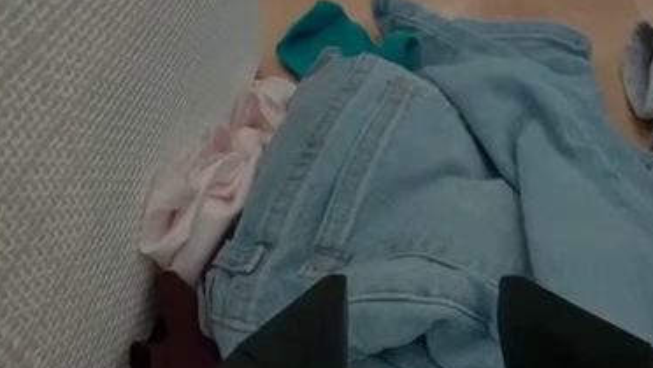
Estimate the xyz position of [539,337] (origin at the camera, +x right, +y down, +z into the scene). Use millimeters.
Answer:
(32, 23, 82)

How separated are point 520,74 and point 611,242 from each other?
0.144 meters

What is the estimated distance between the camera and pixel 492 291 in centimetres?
20.6

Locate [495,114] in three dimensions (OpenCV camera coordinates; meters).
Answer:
(0.096, -0.039, 0.315)

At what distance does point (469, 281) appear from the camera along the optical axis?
0.206 m

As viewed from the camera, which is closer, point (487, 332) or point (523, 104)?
point (487, 332)

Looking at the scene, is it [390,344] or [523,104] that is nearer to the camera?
[390,344]

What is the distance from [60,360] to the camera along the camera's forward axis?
0.655 ft

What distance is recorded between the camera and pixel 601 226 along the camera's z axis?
235 millimetres

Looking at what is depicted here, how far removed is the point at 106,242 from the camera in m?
0.222

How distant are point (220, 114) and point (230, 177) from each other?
0.062 metres

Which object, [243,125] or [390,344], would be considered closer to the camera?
[390,344]

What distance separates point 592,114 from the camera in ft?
1.055

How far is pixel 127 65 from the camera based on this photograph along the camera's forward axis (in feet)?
0.742

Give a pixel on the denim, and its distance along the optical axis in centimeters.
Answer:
(513, 218), 25.0 centimeters

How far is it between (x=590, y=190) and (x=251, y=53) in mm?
247

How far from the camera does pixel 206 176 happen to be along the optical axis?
0.283m

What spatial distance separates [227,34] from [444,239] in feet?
0.635
